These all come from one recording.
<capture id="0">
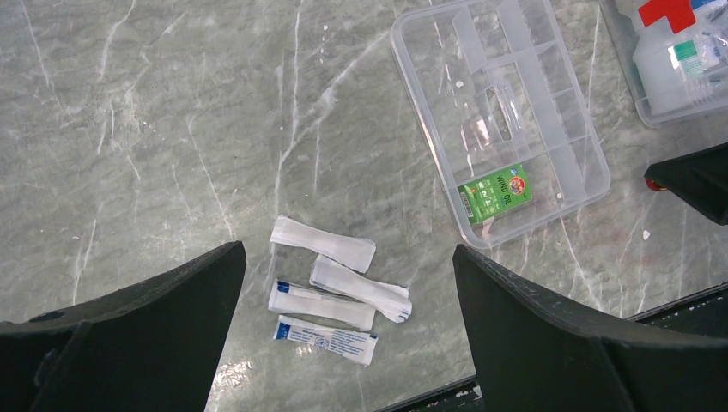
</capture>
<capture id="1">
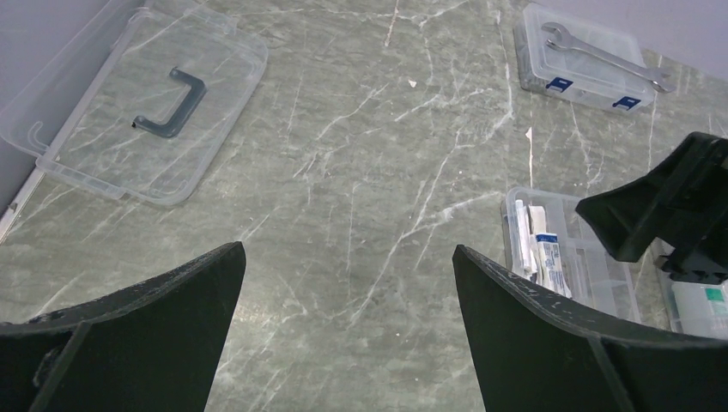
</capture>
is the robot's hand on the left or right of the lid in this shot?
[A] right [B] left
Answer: A
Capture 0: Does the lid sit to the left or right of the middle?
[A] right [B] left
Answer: A
